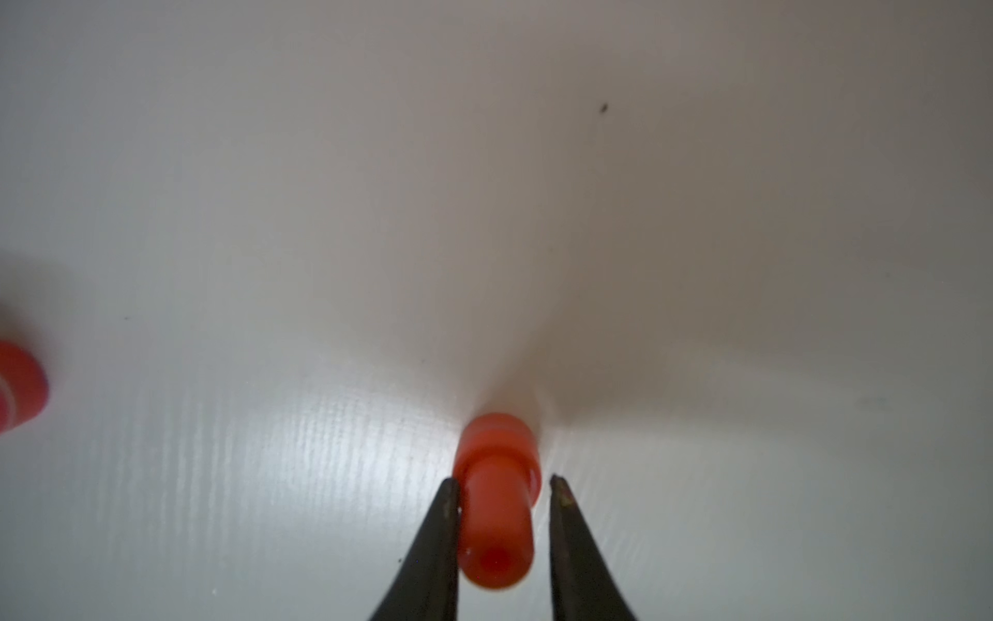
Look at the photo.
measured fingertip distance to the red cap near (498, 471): 1.0 centimetres
